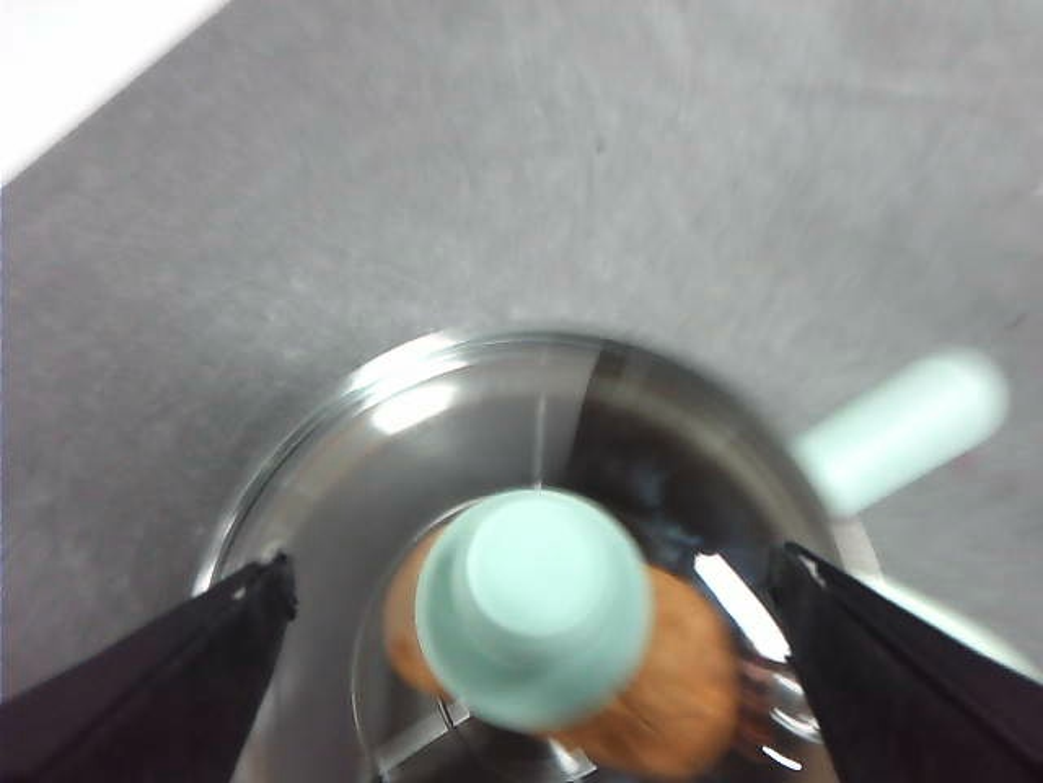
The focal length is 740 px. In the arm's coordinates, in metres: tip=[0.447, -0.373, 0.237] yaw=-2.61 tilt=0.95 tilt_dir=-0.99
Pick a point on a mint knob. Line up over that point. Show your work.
Mint knob: pixel (535, 606)
Going straight down, the gripper lands at: (544, 596)
Error right in the picture: about -0.002 m
Error up in the picture: about -0.001 m
Picture right, in the arm's axes = (cos(yaw), sin(yaw)) = (cos(-2.61), sin(-2.61)) = (-0.862, -0.507)
Picture up, in the arm's axes = (-sin(yaw), cos(yaw)) = (0.507, -0.862)
Move = error right * picture right + error up * picture up = -0.002 * (-0.862, -0.507) + (-0.001) * (0.507, -0.862) = (0.001, 0.002) m
Target = tip + move = (0.447, -0.373) + (0.001, 0.002) = (0.448, -0.371) m
Distance to move = sqrt(0.001^2 + 0.002^2) = 0.002 m
Lined up already (within 0.02 m)? 0.002 < 0.02, so yes
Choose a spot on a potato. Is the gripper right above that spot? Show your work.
Potato: pixel (652, 687)
Going straight down, the gripper lands at: (544, 596)
Error right in the picture: about 0.022 m
Error up in the picture: about -0.005 m
Picture right, in the arm's axes = (cos(yaw), sin(yaw)) = (cos(-2.61), sin(-2.61)) = (-0.862, -0.507)
Picture up, in the arm's axes = (-sin(yaw), cos(yaw)) = (0.507, -0.862)
Move = error right * picture right + error up * picture up = 0.022 * (-0.862, -0.507) + (-0.005) * (0.507, -0.862) = (-0.021, -0.007) m
Target = tip + move = (0.447, -0.373) + (-0.021, -0.007) = (0.426, -0.380) m
Distance to move = sqrt((-0.021)^2 + (-0.007)^2) = 0.022 m
Lined up (within 0.02 m)? 0.022 >= 0.02, so no
